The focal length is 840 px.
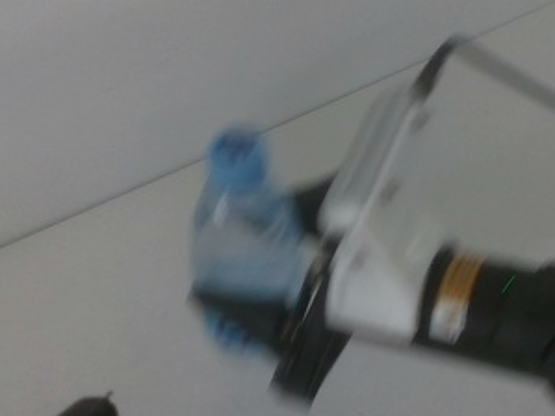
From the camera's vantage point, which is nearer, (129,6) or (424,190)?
(129,6)

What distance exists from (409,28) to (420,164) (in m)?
0.132

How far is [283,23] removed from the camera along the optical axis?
2.262ft

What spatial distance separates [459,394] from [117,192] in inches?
12.96

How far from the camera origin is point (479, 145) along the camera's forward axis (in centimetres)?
75.3

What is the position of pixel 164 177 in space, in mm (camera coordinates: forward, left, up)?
(744, 98, 26)

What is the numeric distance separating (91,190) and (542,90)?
1.393ft

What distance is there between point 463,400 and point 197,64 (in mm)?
327

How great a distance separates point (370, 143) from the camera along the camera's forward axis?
0.444 meters

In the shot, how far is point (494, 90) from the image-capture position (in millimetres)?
799

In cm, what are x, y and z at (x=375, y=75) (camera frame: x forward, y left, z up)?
(79.7, -9.3, 12.6)

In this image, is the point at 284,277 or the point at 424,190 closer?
the point at 284,277

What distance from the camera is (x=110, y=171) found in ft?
2.308

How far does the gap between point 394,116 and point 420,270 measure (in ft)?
0.293

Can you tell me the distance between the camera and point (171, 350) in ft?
2.080

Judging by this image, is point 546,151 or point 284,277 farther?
point 546,151

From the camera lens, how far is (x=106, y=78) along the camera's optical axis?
63.4 cm

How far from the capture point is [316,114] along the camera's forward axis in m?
0.792

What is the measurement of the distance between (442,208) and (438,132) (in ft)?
0.299

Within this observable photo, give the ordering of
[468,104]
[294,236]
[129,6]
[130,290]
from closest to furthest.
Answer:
1. [294,236]
2. [129,6]
3. [130,290]
4. [468,104]

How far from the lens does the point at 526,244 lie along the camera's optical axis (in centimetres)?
67.9

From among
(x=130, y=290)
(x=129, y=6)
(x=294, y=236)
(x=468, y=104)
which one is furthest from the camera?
(x=468, y=104)

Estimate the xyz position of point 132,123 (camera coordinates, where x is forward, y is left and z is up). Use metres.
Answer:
(0.678, 0.113, 0.066)
